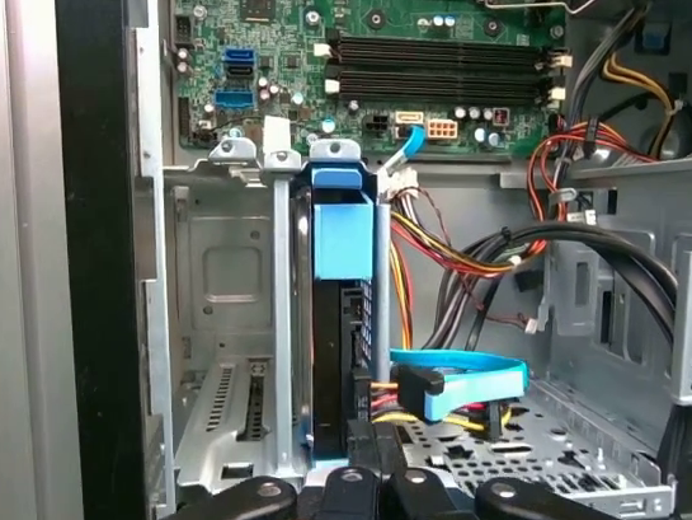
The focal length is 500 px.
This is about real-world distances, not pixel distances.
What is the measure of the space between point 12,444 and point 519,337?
351 mm

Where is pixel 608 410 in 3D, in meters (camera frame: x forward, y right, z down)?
(0.293, 0.153, 0.087)

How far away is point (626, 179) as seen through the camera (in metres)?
0.28

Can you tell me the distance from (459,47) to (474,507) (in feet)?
0.92

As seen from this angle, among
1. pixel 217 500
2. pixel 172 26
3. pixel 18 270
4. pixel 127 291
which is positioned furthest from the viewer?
pixel 18 270

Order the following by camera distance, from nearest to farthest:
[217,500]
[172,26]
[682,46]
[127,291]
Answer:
1. [217,500]
2. [127,291]
3. [172,26]
4. [682,46]

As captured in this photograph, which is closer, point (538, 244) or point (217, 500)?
point (217, 500)

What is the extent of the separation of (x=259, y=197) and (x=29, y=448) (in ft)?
0.73

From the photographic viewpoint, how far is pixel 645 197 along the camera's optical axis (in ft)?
0.85

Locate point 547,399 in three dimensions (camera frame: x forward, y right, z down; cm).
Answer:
(29.5, 11.9, 8.2)

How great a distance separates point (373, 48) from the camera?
0.30 m

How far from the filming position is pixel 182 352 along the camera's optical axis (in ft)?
1.04

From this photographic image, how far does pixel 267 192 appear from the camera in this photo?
32.2 cm

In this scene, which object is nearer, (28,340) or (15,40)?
(15,40)

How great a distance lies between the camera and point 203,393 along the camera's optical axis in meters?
0.27

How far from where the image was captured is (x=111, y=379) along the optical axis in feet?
0.51

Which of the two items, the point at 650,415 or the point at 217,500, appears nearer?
the point at 217,500

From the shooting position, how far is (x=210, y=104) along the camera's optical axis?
29.1 cm

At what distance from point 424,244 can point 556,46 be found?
16.9cm

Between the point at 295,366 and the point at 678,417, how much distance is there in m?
0.17

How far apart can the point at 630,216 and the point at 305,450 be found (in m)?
0.21

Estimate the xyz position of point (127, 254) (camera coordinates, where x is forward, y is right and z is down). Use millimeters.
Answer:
(150, -66, -2)

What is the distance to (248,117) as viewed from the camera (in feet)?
0.99
